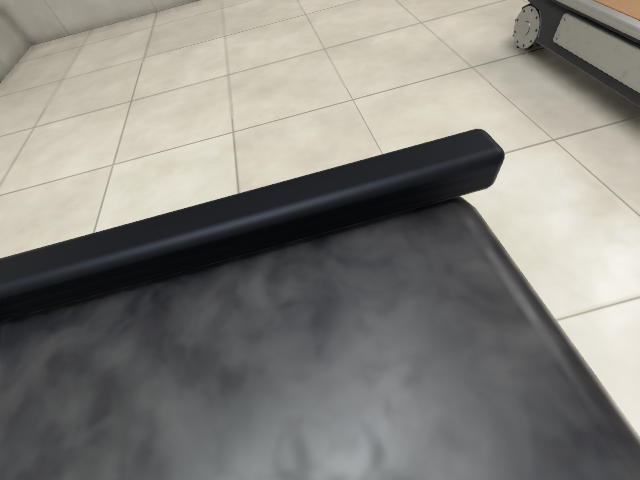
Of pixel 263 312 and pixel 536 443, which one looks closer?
pixel 536 443

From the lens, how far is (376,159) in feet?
0.763

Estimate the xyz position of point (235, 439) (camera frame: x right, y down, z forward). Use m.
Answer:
(-0.048, 0.114, 0.176)

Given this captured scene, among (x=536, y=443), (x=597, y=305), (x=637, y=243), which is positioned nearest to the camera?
(x=536, y=443)

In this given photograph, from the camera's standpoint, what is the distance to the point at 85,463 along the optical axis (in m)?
0.180

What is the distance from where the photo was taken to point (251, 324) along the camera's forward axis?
0.215 m

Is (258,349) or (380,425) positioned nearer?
(380,425)

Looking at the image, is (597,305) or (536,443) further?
(597,305)

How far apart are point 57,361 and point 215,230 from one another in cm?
14.8

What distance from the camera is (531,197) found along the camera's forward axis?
503 mm

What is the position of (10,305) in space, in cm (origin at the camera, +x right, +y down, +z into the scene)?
(-23.0, 4.9, 22.7)

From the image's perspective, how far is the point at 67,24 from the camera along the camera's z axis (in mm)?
1344

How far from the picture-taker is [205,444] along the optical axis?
0.177m

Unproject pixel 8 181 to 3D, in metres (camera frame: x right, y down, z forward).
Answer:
(-0.781, -0.147, 0.769)

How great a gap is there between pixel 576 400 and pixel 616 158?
0.563 metres

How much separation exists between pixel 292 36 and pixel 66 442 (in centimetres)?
114.1

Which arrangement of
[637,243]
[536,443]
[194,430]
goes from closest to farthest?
1. [536,443]
2. [194,430]
3. [637,243]

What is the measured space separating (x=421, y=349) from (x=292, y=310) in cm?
8.8

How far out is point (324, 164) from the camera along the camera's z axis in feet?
2.054

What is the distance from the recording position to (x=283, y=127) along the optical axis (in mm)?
722

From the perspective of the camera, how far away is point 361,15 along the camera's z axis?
40.10 inches

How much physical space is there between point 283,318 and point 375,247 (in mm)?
86

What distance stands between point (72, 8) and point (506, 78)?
1715 mm
